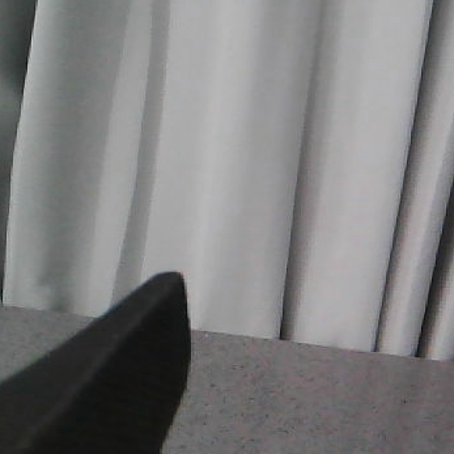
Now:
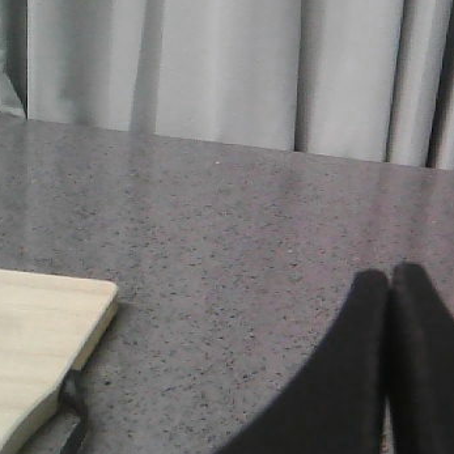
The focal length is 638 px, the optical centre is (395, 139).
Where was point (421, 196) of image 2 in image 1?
[411, 409]
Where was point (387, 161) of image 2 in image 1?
[377, 350]
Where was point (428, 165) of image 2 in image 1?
[419, 354]
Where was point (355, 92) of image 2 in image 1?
[346, 278]
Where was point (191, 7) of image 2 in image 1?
[181, 191]
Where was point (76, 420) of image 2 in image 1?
out of view
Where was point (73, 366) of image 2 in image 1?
out of view
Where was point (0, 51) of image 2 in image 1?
out of view
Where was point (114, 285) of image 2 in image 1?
out of view
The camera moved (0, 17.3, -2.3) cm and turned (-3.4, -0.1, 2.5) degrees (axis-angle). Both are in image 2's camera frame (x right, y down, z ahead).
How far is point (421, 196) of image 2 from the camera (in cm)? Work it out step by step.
Match in image 1: (411, 409)
Lens distortion: small
With the camera's turn undone = (411, 409) rotated by (3.4, 0.1, -2.5) degrees = (422, 364)
Parallax in y = 364 - 196 = 168 px
Pixels from centre = 364 - 139 = 225 px
Depth = (focal length * move down - pixels from centre * move ahead) / parallax = (638 * 17.3 - 225 * (-2.3)) / 168 = (11037.4 - (-517.5)) / 168 = 11554.9 / 168 = 68.8 cm
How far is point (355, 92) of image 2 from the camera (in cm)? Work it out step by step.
Match in image 1: (346, 278)
Lens distortion: small
With the camera's turn undone = (346, 278) rotated by (3.4, 0.1, -2.5) degrees = (353, 241)
Parallax in y = 241 - 92 = 149 px
Pixels from centre = 241 - 139 = 102 px
Depth = (focal length * move down - pixels from centre * move ahead) / parallax = (638 * 17.3 - 102 * (-2.3)) / 149 = (11037.4 - (-234.6)) / 149 = 11272 / 149 = 75.7 cm
